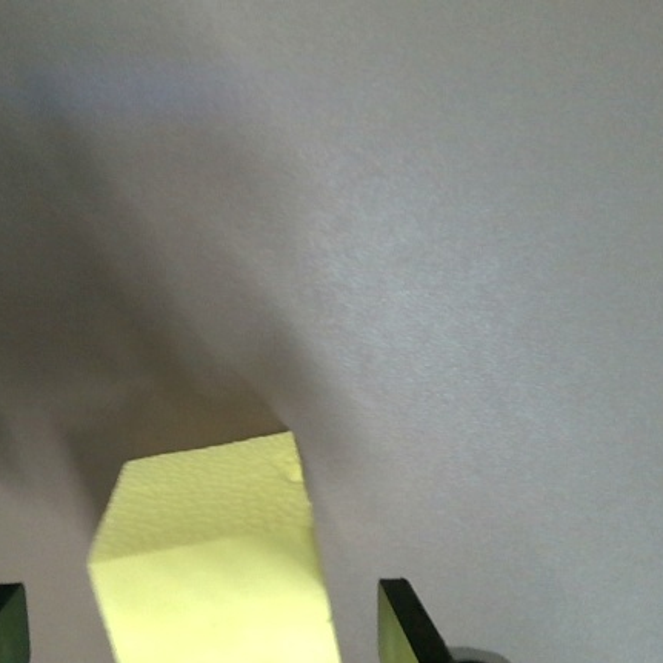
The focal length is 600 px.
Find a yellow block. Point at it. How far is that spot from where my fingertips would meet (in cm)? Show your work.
Where the fingertips would meet: pixel (204, 588), depth: about 16.4 cm
Yellow block: pixel (203, 557), depth: about 14.9 cm
Forward = object depth - fingertip depth = 14.9 - 16.4 = -1.5 cm
Right of the fingertips: about 0.1 cm
Down from the fingertips: about -1.3 cm
Total distance = sqrt(forward^2 + right^2 + down^2) = sqrt((-1.5)^2 + 0.1^2 + (-1.3)^2) = 2.0 cm
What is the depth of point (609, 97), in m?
0.174
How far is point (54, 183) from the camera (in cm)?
18.1
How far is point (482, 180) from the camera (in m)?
0.180
